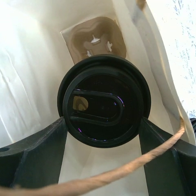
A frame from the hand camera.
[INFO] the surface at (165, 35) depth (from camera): 421 mm
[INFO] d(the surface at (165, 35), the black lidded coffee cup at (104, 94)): 375 mm
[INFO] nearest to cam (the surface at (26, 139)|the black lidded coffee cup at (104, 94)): the surface at (26, 139)
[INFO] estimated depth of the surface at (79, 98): 140 mm
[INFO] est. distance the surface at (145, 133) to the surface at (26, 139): 82 mm
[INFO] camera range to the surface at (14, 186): 65 mm
